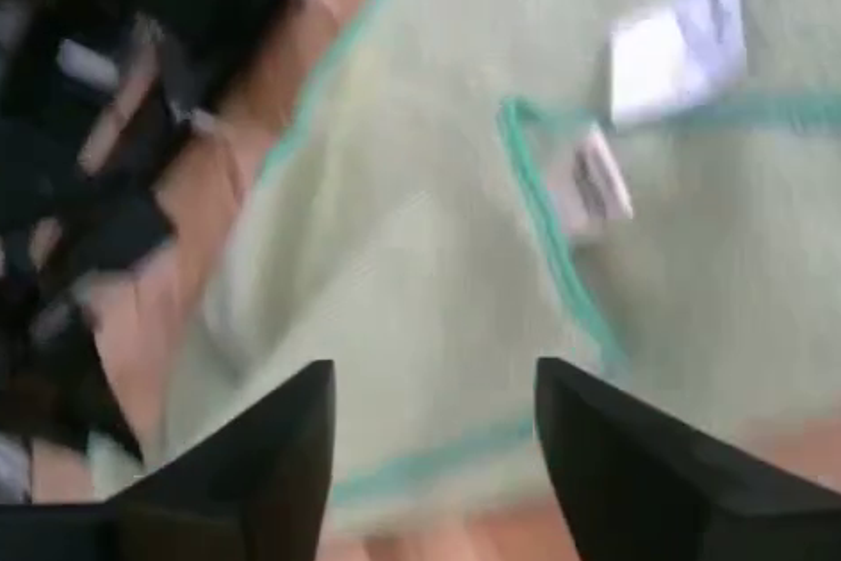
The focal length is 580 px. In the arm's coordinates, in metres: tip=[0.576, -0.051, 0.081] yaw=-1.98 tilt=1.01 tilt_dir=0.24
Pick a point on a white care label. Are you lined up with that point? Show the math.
White care label: pixel (674, 47)
Spot straight below the gripper: (611, 426)
Offset right in the image ≈ 0.037 m
Offset up in the image ≈ 0.108 m
Image right, in the arm's axes = (cos(yaw), sin(yaw)) = (cos(-1.98), sin(-1.98)) = (-0.398, -0.917)
Image up, in the arm's axes = (-sin(yaw), cos(yaw)) = (0.917, -0.398)
Move = offset right × image right + offset up × image up = 0.037 × (-0.398, -0.917) + 0.108 × (0.917, -0.398) = (0.084, -0.077) m
Goal = tip + move = (0.576, -0.051) + (0.084, -0.077) = (0.660, -0.128) m
Distance to move = √(0.084² + (-0.077)²) = 0.114 m
Lined up (within 0.02 m)? 0.114 ≥ 0.02, so no
